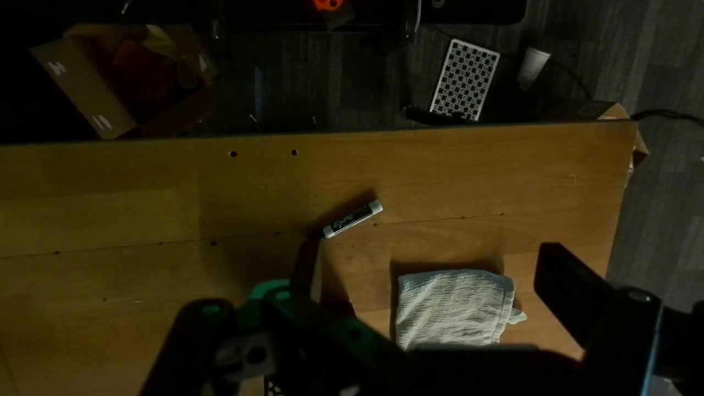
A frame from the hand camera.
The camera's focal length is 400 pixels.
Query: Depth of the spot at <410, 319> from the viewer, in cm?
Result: 66.5 cm.
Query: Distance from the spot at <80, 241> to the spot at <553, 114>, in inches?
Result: 61.2 in.
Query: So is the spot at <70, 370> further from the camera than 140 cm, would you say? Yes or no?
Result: No.
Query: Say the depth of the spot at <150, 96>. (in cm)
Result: 125.1 cm.
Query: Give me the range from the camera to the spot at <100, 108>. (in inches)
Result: 42.8 in.
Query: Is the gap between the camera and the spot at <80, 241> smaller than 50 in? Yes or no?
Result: Yes.
